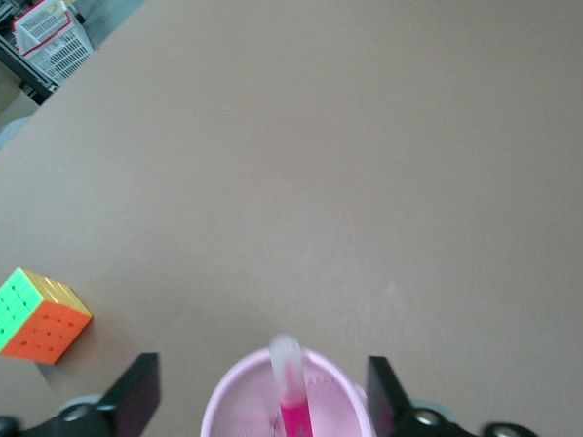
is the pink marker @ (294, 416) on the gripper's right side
yes
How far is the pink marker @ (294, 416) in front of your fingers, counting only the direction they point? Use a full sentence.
Along the gripper's pointing direction, the pink marker @ (294, 416) lies ahead of the fingertips by 3.2 cm.
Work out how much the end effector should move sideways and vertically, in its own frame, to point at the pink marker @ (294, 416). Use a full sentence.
To line the gripper up with the pink marker @ (294, 416) in its own frame, it should move 1.4 cm to the right and 3.5 cm down.
